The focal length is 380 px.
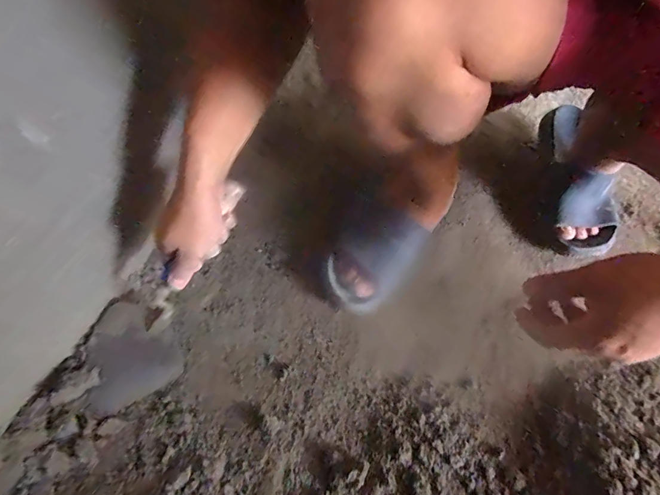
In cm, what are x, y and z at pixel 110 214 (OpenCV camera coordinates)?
(-27.0, -4.0, 48.3)

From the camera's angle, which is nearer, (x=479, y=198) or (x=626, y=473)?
(x=626, y=473)

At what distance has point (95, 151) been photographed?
0.43m

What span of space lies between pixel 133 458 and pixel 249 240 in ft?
1.02

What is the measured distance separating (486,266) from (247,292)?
368mm

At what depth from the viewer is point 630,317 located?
0.924 ft

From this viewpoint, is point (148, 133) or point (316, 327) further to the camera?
point (316, 327)

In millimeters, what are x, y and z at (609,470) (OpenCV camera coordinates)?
(310, 247, 403)

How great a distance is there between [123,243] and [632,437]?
2.208 feet

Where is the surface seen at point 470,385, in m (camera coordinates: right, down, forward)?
(0.187, 0.182, 0.490)

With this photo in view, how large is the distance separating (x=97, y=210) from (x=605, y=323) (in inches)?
21.10

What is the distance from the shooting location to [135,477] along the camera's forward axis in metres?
0.44

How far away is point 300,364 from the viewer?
510mm

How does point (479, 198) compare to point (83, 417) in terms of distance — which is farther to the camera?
point (479, 198)

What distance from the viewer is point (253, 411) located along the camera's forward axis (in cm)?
47.9

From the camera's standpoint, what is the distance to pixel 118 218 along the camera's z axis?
495mm

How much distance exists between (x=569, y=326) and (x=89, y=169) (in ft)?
1.67

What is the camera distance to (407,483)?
427 millimetres

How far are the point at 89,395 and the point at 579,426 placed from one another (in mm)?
588

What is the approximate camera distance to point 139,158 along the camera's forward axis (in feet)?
1.59

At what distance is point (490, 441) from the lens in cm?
45.3
